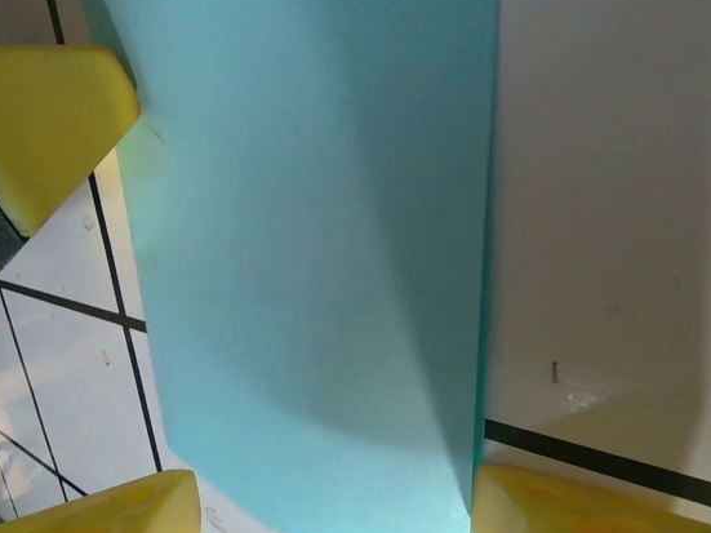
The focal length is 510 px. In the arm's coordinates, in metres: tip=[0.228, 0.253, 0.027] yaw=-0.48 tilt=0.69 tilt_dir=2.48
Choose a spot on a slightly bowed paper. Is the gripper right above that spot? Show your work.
Slightly bowed paper: at (311, 249)
Going straight down, the gripper lands at: (384, 450)
Offset right in the picture ≈ -0.016 m
Offset up in the picture ≈ 0.040 m
Picture right, in the arm's axes = (cos(yaw), sin(yaw)) = (cos(-0.48), sin(-0.48)) = (0.887, -0.462)
Picture up, in the arm's axes = (-sin(yaw), cos(yaw)) = (0.462, 0.887)
Move = offset right × picture right + offset up × picture up = -0.016 × (0.887, -0.462) + 0.040 × (0.462, 0.887) = (0.004, 0.043) m
New position = tip + move = (0.228, 0.253) + (0.004, 0.043) = (0.232, 0.296) m
Distance to move = √(0.004² + 0.043²) = 0.043 m
Lined up (within 0.02 m)? 0.043 ≥ 0.02, so no
